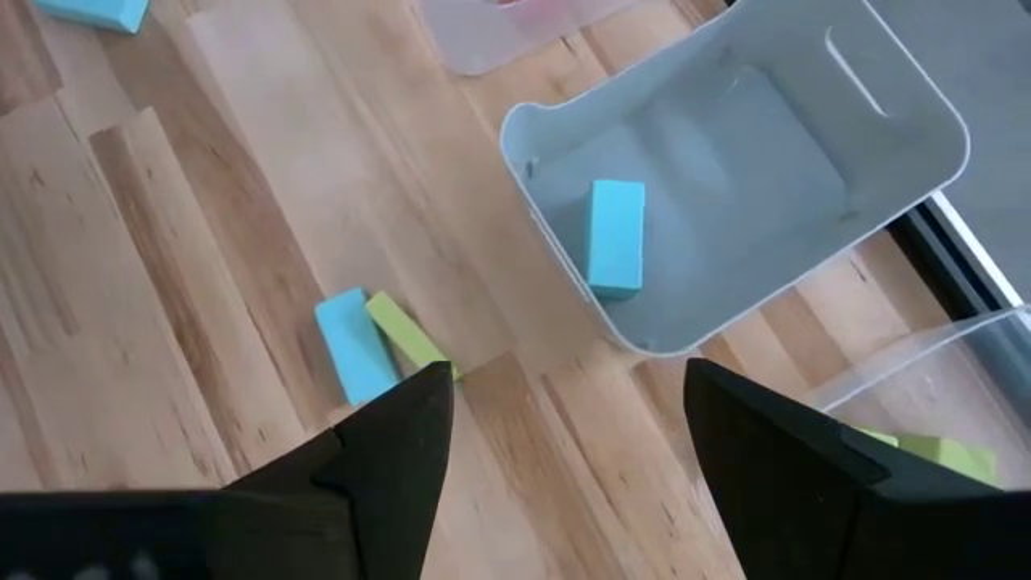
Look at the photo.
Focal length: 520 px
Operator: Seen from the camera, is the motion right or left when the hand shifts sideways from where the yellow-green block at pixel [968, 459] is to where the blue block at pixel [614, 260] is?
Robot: left
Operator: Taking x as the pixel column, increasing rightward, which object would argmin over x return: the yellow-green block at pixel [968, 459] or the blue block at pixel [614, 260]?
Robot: the blue block
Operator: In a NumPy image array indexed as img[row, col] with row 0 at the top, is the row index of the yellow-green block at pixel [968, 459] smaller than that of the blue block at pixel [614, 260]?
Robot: no
